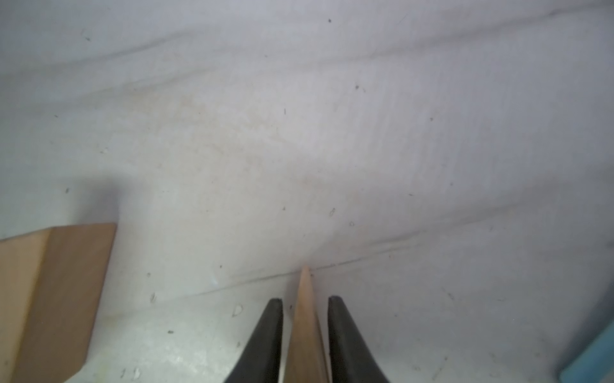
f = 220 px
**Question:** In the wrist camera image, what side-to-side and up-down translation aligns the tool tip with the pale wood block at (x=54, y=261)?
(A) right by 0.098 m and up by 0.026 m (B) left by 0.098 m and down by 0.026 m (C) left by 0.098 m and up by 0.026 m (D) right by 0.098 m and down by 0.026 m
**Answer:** C

